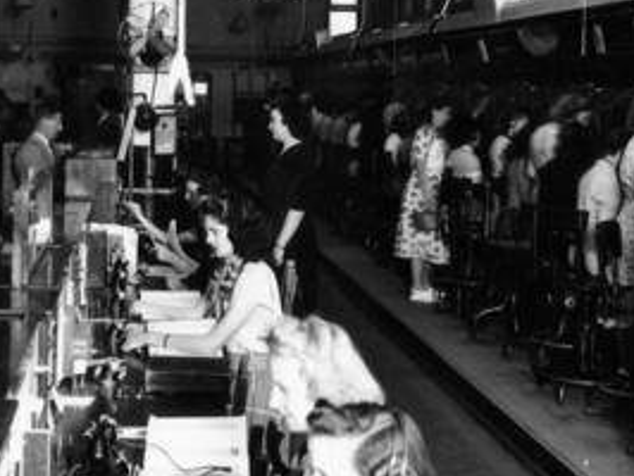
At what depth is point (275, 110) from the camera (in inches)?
254

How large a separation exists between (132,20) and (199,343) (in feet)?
15.6

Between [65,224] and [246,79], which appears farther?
[246,79]

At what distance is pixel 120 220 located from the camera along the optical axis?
7.08m

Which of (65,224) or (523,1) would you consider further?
(523,1)

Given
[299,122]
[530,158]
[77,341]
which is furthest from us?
[530,158]

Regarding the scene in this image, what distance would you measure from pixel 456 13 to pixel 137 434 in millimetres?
9893

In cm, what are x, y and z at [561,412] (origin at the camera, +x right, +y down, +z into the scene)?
(131, 94, 731)

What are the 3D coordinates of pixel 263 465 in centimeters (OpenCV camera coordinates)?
(-14, 59, 341)

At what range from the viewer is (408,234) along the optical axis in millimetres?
10803

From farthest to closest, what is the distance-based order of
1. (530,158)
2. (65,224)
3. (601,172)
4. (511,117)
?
1. (511,117)
2. (530,158)
3. (601,172)
4. (65,224)

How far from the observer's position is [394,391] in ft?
26.7

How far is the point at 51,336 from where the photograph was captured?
3185mm

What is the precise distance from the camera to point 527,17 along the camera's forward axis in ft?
33.3

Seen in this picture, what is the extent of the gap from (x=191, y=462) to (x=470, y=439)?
410cm

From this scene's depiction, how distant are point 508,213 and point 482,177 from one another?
1.75 m

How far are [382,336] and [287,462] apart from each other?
6.98 metres

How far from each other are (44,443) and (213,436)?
39.0 inches

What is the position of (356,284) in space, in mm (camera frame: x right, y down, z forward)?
(349, 417, 11997)

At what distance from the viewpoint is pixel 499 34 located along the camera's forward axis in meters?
11.5

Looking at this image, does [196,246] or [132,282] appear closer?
[132,282]

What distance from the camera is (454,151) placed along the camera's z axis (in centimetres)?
1086

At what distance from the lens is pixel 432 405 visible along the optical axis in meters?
7.91
